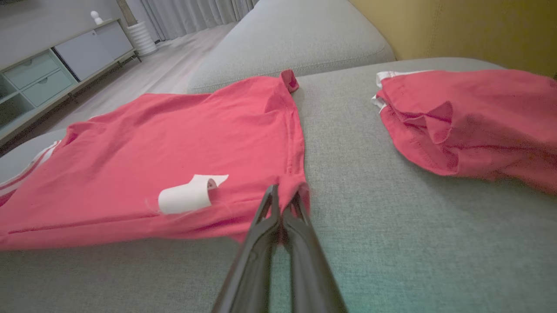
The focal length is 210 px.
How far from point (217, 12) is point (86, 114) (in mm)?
2404

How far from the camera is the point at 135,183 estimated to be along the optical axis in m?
0.215

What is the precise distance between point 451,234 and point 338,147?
110 mm

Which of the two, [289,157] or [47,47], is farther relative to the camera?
[47,47]

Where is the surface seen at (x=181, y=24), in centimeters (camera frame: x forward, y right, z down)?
(319.0, -148.3, -226.9)

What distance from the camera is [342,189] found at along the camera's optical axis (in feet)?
0.571

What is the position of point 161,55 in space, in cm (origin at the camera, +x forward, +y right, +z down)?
(258.7, -143.8, -145.8)

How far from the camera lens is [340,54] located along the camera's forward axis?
47.8 centimetres

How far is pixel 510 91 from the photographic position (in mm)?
167

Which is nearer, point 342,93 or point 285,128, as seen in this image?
point 285,128

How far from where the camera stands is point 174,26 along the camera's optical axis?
10.537 ft

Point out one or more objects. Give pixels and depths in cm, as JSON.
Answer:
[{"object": "low cabinet", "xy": [52, 61], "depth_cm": 166.0}]

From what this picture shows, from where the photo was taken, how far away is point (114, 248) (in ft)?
0.595

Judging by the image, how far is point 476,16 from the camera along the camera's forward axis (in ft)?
1.151

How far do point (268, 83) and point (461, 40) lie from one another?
0.386 metres

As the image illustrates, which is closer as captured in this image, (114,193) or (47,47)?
(114,193)

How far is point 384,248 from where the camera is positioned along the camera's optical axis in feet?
0.456

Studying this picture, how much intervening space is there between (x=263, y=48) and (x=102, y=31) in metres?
2.615
